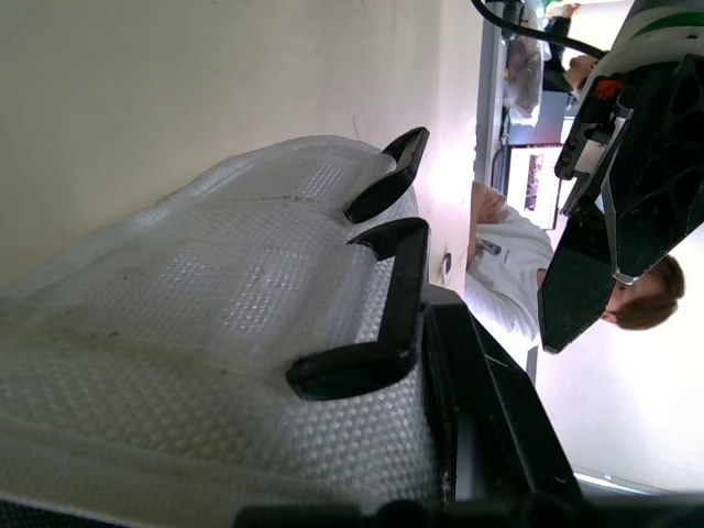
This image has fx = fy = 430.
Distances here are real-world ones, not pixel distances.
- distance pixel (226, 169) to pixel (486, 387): 5in
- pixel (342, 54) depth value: 9in
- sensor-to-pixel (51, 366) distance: 3in
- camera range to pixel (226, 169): 6in
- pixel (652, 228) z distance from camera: 5in
